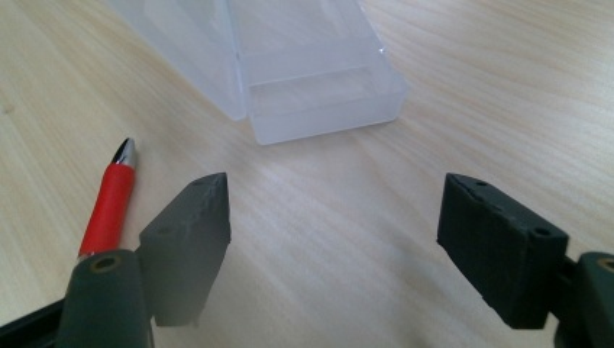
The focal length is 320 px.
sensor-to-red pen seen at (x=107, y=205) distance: 12.6 cm
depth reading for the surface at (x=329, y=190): 13.6 cm
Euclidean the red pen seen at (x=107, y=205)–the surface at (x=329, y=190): 9.1 cm
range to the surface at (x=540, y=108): 15.9 cm
